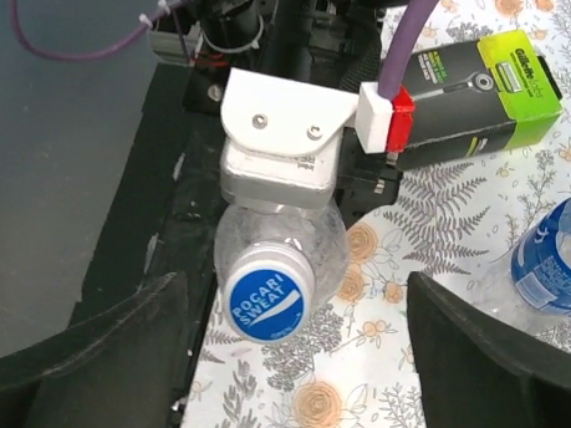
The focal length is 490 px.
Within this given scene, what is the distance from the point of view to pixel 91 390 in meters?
0.079

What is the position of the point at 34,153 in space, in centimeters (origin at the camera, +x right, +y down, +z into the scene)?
(-26.1, -6.3, 51.5)

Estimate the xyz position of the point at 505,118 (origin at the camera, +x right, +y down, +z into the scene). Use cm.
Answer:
(19.4, -8.4, 42.5)

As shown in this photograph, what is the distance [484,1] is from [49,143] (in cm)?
49.8

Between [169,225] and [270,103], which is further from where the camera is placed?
[169,225]

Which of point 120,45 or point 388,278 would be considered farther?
point 120,45

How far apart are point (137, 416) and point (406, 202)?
0.390 metres

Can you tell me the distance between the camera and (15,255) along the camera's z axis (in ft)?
1.554

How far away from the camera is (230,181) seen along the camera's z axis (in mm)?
175

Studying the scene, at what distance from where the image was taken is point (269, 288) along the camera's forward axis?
0.158 m

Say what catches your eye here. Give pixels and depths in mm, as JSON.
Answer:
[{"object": "capped bottle", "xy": [322, 248], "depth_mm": 195}]

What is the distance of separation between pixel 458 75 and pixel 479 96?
0.029 meters

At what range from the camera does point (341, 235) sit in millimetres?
207

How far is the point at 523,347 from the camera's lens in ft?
0.283

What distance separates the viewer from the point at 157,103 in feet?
1.719

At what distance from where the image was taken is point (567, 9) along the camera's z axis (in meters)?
0.527

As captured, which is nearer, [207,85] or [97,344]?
[97,344]

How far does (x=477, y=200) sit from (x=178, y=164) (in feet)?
0.957
